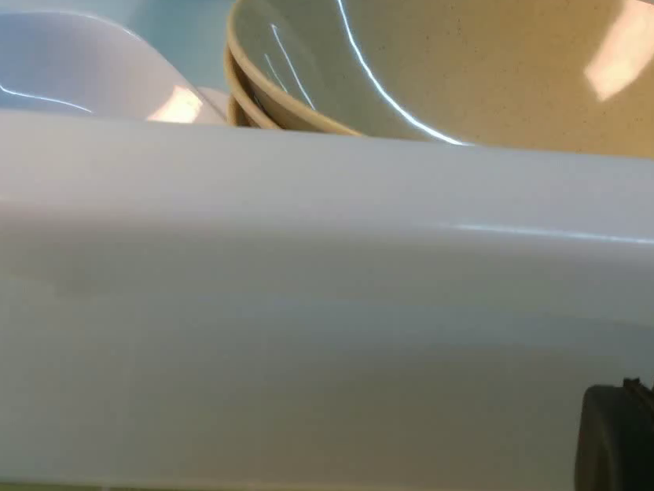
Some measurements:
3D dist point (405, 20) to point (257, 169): 9.3 inches
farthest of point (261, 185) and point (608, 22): point (608, 22)
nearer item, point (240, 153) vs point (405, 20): point (240, 153)
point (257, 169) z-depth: 5.3 inches
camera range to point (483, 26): 13.8 inches
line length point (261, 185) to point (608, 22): 10.5 inches
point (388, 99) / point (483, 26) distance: 2.4 inches
